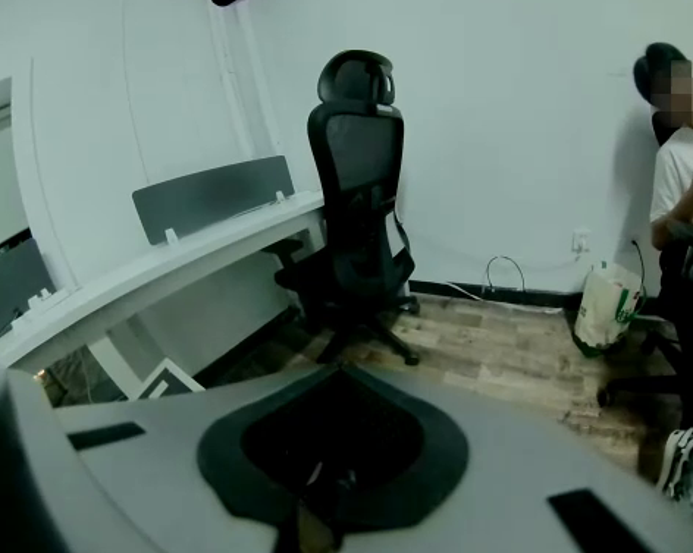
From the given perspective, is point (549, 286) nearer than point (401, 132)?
No

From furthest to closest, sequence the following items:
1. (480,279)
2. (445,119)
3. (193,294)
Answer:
1. (480,279)
2. (193,294)
3. (445,119)

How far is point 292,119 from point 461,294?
1.408 meters

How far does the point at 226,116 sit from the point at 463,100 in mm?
1200

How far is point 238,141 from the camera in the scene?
1.036m

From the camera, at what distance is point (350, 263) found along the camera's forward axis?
0.725 metres

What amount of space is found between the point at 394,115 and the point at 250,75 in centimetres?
103.2

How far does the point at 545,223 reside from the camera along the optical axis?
774 millimetres

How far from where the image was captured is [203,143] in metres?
0.898

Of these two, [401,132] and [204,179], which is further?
[204,179]

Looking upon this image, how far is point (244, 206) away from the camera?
3.310 ft

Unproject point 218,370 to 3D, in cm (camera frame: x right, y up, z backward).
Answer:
(-70.4, -53.0, -109.3)

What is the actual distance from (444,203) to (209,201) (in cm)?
111.3

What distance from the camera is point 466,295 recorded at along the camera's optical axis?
118.1 cm

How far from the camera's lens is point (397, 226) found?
818mm

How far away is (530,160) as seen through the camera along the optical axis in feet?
2.280

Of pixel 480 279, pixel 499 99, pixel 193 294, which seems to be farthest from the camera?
pixel 480 279

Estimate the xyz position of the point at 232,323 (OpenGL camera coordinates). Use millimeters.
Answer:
(-634, -271, -1161)

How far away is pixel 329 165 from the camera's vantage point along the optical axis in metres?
0.539

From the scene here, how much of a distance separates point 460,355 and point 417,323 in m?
0.294

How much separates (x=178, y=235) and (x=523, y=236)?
1.530m

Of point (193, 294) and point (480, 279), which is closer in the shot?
point (193, 294)

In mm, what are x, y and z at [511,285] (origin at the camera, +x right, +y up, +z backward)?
(847, -58, -997)
